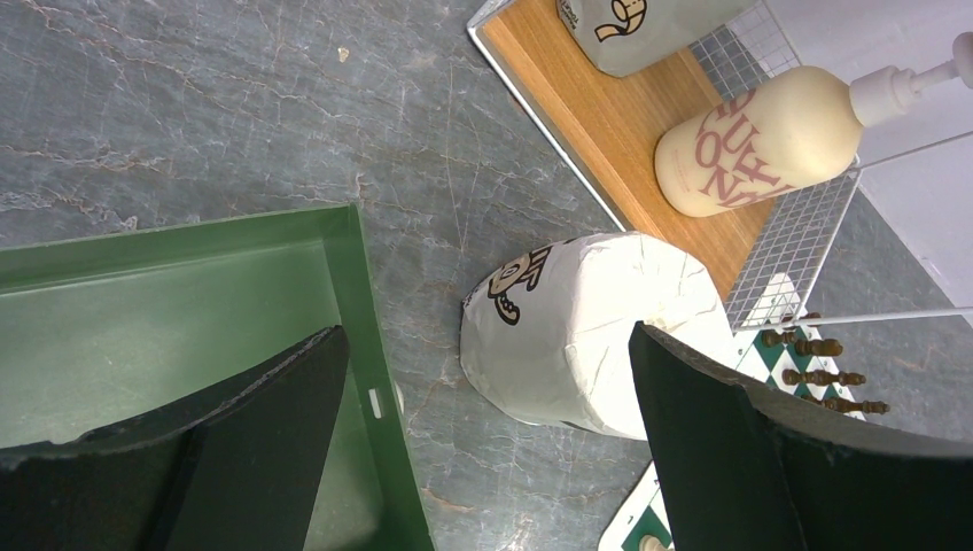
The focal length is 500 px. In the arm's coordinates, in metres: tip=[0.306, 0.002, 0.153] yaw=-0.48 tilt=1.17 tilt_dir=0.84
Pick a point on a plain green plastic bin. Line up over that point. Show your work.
Plain green plastic bin: at (126, 304)
Spot straight below the gripper: (359, 361)
Offset right in the image ~ -0.106 m
Offset up in the image ~ 0.022 m
Image right, in the arm's axes = (cos(yaw), sin(yaw)) = (cos(-0.48), sin(-0.48)) = (0.887, -0.462)
Image up, in the arm's axes = (-sin(yaw), cos(yaw)) = (0.462, 0.887)
Move = offset right * image right + offset up * image up = -0.106 * (0.887, -0.462) + 0.022 * (0.462, 0.887) = (-0.084, 0.068) m
Target = tip + move = (0.306, 0.002) + (-0.084, 0.068) = (0.222, 0.070) m
Distance to move = sqrt((-0.084)**2 + 0.068**2) = 0.108 m
Lined up to begin with (within 0.02 m)? 0.108 >= 0.02, so no
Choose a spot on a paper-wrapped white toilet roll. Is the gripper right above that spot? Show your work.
Paper-wrapped white toilet roll: at (552, 312)
Spot straight below the gripper: (359, 361)
Offset right in the image ~ 0.059 m
Offset up in the image ~ 0.018 m
Image right, in the arm's axes = (cos(yaw), sin(yaw)) = (cos(-0.48), sin(-0.48)) = (0.887, -0.462)
Image up, in the arm's axes = (-sin(yaw), cos(yaw)) = (0.462, 0.887)
Move = offset right * image right + offset up * image up = 0.059 * (0.887, -0.462) + 0.018 * (0.462, 0.887) = (0.061, -0.011) m
Target = tip + move = (0.306, 0.002) + (0.061, -0.011) = (0.367, -0.009) m
Distance to move = sqrt(0.061**2 + (-0.011)**2) = 0.062 m
Lined up (within 0.02 m)? 0.062 >= 0.02, so no
